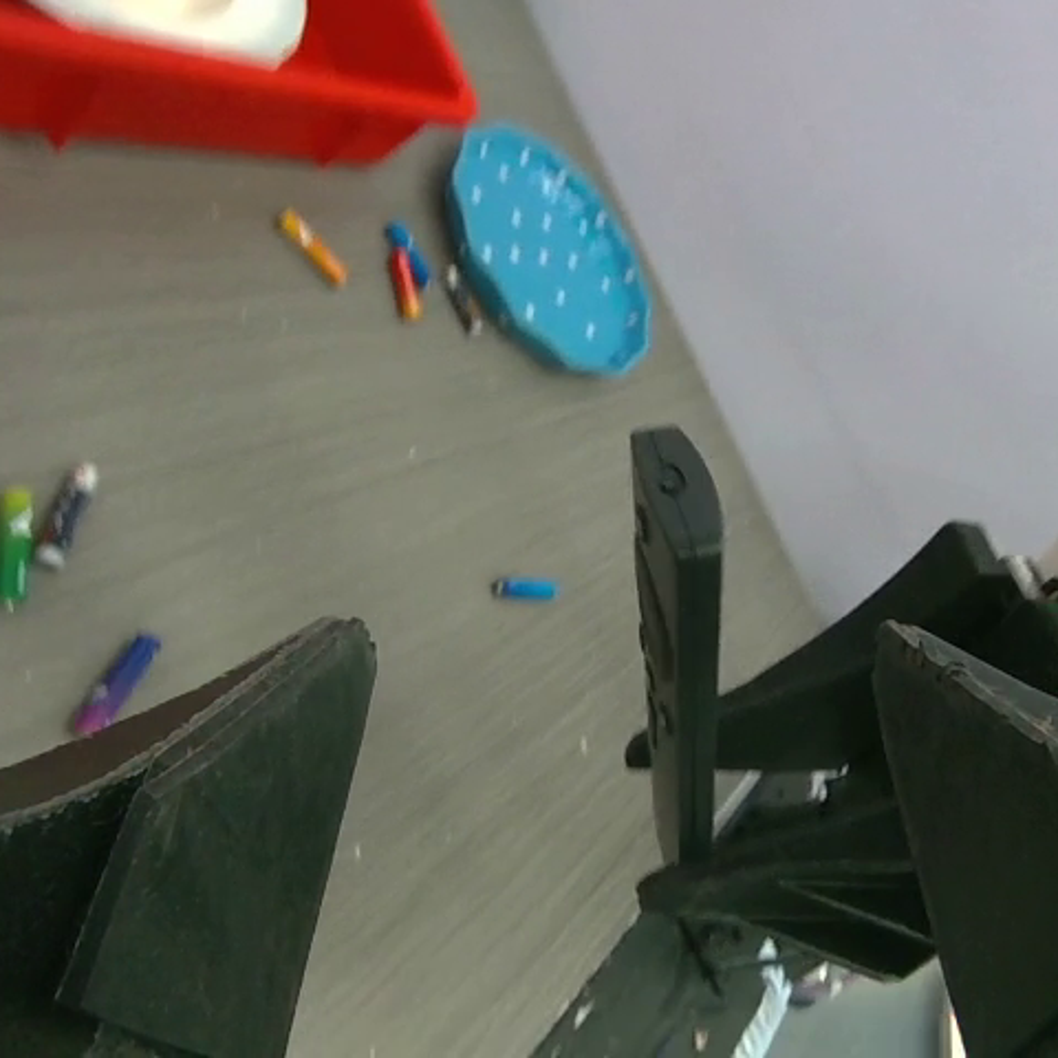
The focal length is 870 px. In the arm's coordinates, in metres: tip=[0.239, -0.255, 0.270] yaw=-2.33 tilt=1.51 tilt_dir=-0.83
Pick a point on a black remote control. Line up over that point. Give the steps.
Black remote control: at (675, 494)
Spot straight below the gripper: (64, 875)
Offset right in the picture ≈ 0.002 m
Offset up in the picture ≈ 0.027 m
Picture right, in the arm's axes = (cos(yaw), sin(yaw)) = (cos(-2.33), sin(-2.33)) = (-0.688, -0.725)
Picture up, in the arm's axes = (-sin(yaw), cos(yaw)) = (0.725, -0.688)
Move = offset right * picture right + offset up * picture up = 0.002 * (-0.688, -0.725) + 0.027 * (0.725, -0.688) = (0.018, -0.020) m
Target = tip + move = (0.239, -0.255) + (0.018, -0.020) = (0.257, -0.275) m
Distance to move = sqrt(0.018^2 + (-0.020)^2) = 0.027 m
Lined up already (within 0.02 m)? 0.027 >= 0.02, so no
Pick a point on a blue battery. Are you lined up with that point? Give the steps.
Blue battery: at (530, 589)
Spot straight below the gripper: (64, 875)
Offset right in the picture ≈ 0.185 m
Offset up in the picture ≈ 0.188 m
Picture right, in the arm's axes = (cos(yaw), sin(yaw)) = (cos(-2.33), sin(-2.33)) = (-0.688, -0.725)
Picture up, in the arm's axes = (-sin(yaw), cos(yaw)) = (0.725, -0.688)
Move = offset right * picture right + offset up * picture up = 0.185 * (-0.688, -0.725) + 0.188 * (0.725, -0.688) = (0.009, -0.263) m
Target = tip + move = (0.239, -0.255) + (0.009, -0.263) = (0.248, -0.518) m
Distance to move = sqrt(0.009^2 + (-0.263)^2) = 0.263 m
Lined up (within 0.02 m)? 0.263 >= 0.02, so no
